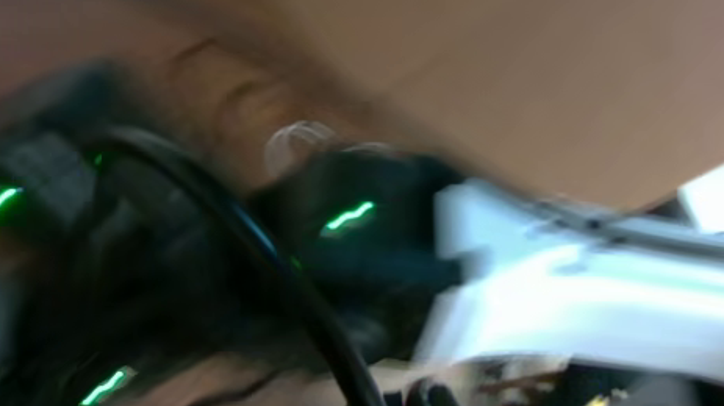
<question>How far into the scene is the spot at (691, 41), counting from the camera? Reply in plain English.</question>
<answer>Relative to the camera, the spot at (691, 41) sits at a depth of 27.1 inches.</answer>
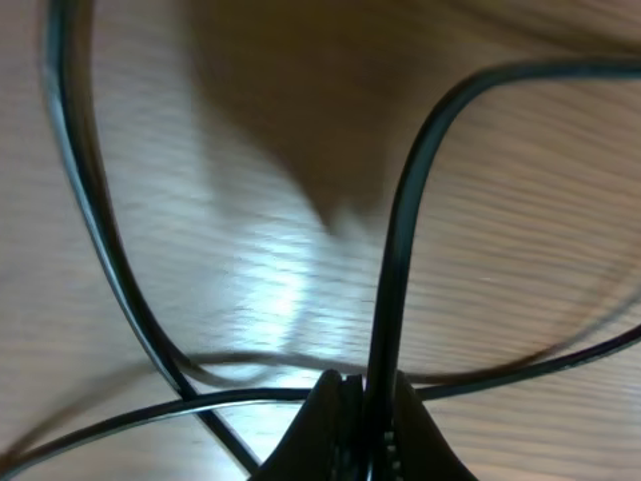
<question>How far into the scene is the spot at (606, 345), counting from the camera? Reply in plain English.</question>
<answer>Relative to the camera, the spot at (606, 345) sits at a depth of 5.7 inches.</answer>
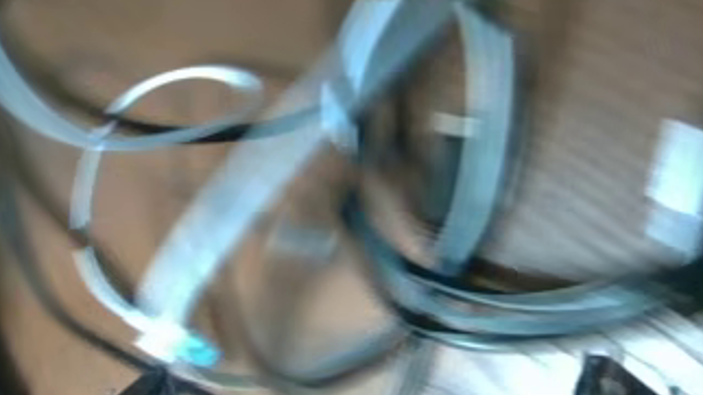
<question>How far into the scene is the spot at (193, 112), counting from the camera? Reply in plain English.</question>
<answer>Relative to the camera, the spot at (193, 112) sits at a depth of 10.4 inches.</answer>
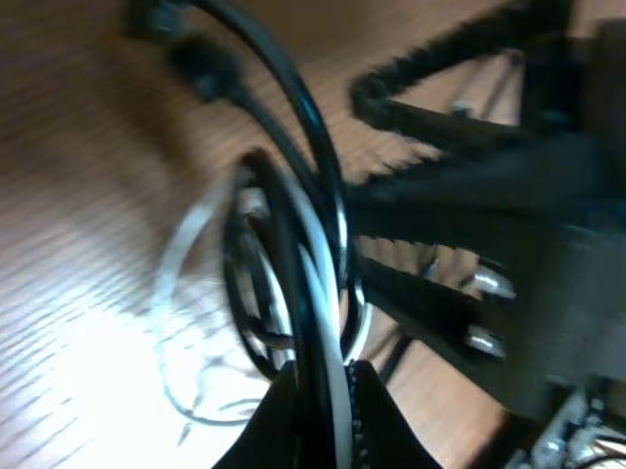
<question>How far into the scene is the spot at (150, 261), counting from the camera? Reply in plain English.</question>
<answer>Relative to the camera, the spot at (150, 261) sits at a depth of 6.7 inches.</answer>
